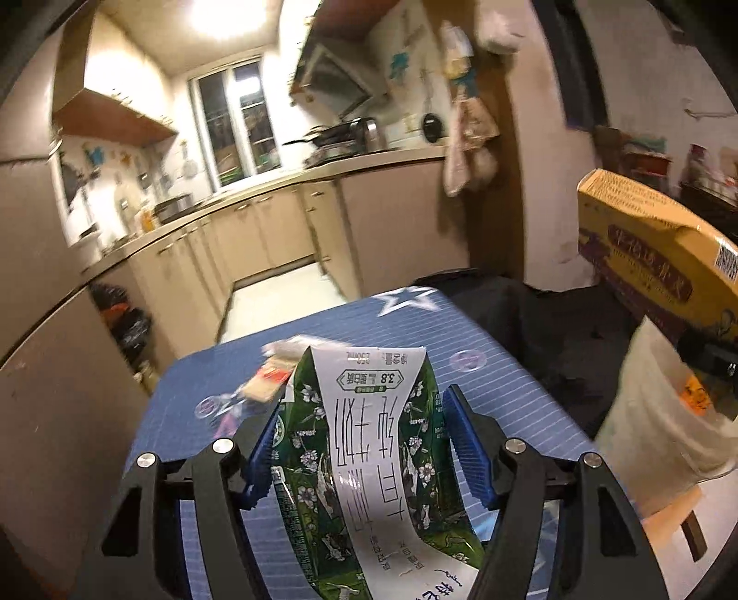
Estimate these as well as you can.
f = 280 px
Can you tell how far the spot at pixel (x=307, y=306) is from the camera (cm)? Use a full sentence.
Relative to the camera, the spot at pixel (x=307, y=306) sits at a depth of 176.6 cm.
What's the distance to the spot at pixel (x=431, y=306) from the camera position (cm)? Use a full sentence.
Measured from the camera, the spot at pixel (x=431, y=306) is 48.4 cm away.
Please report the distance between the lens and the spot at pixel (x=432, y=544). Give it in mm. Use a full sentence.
The spot at pixel (x=432, y=544) has a depth from the camera of 77 mm.
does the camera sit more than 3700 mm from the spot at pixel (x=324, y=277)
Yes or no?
no
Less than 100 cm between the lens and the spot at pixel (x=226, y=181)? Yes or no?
no
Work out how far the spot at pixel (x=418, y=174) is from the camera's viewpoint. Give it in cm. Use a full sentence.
From where the picture was taken, the spot at pixel (x=418, y=174) is about 95.0 cm away.
